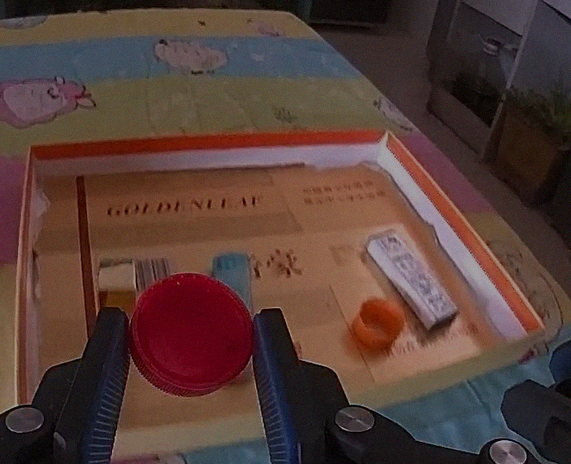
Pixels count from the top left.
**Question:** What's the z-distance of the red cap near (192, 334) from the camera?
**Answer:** 12cm

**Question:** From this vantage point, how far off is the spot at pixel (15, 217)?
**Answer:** 32cm

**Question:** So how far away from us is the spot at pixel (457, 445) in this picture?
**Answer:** 26cm

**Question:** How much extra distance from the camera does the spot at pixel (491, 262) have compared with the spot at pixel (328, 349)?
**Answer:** 4cm

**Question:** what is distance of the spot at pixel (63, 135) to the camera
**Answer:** 41cm

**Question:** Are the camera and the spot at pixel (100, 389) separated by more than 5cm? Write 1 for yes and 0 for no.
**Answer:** 1

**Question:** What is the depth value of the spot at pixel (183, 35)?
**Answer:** 63cm

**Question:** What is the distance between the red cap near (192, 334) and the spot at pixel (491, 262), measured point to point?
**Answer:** 28cm

